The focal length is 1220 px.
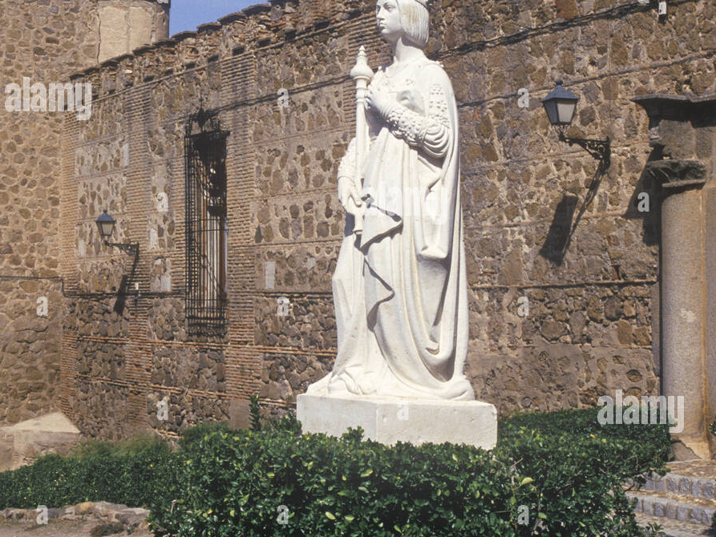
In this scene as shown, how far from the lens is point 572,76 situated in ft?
37.4

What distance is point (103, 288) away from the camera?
20.1 meters

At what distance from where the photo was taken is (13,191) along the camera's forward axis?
824 inches

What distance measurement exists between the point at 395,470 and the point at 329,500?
1.13 ft

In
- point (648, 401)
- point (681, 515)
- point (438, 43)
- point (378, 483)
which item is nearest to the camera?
point (378, 483)

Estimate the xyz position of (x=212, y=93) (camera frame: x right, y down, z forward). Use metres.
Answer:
(-2.09, -2.53, 17.60)

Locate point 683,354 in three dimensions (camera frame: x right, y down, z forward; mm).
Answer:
(2658, 705, 9863)

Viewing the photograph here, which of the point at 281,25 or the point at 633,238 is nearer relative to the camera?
the point at 633,238

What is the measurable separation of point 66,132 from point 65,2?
2237mm

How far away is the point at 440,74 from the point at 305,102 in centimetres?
900

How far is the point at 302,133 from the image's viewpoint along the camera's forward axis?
15713 mm

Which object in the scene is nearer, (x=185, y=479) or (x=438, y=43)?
(x=185, y=479)

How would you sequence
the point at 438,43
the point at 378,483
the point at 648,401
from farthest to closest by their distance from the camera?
the point at 438,43 > the point at 648,401 > the point at 378,483

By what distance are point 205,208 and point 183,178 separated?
0.68 meters

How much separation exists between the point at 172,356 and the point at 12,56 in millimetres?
6247

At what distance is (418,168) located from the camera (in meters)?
6.68

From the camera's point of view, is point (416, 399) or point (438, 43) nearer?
point (416, 399)

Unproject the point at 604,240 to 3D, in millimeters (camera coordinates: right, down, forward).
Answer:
(2235, -257, 10936)

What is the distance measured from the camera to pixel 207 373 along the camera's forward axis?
1743 cm

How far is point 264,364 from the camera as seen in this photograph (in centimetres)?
1619

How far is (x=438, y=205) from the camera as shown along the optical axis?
662 cm

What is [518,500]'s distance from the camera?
5.99 m

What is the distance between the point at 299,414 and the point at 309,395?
15 centimetres
